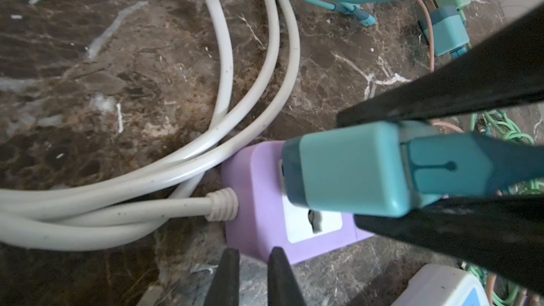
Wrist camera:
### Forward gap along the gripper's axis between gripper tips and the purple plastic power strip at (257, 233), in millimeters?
8 millimeters

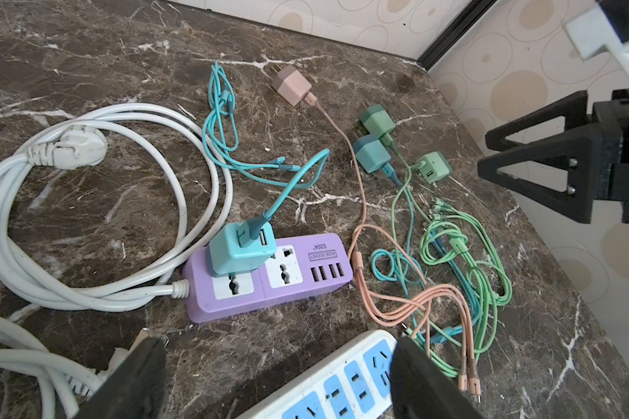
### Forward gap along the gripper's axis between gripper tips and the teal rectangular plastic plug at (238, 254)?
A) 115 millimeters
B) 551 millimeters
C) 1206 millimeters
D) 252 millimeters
A) 115 millimeters

